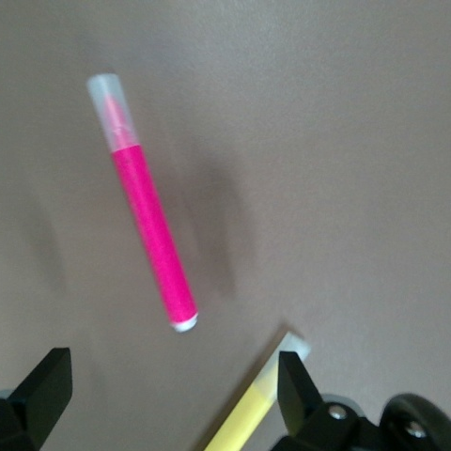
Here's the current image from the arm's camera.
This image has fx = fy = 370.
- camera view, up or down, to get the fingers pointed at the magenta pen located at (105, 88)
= up
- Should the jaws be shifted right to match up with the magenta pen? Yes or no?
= no
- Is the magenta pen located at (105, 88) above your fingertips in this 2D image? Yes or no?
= yes
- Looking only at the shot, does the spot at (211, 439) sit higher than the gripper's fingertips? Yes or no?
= no
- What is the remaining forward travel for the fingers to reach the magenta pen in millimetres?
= 31
